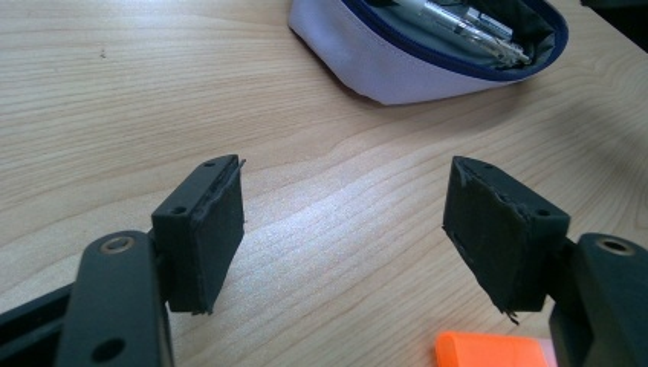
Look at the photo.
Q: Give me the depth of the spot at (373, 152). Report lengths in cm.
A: about 17.8cm
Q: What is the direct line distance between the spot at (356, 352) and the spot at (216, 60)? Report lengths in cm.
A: about 15.6cm
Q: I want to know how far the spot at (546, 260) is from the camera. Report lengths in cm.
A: about 7.5cm
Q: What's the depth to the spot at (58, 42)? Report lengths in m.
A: about 0.151m
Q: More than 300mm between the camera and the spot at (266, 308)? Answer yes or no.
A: no
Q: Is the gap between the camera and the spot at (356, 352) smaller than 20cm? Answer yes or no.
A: yes
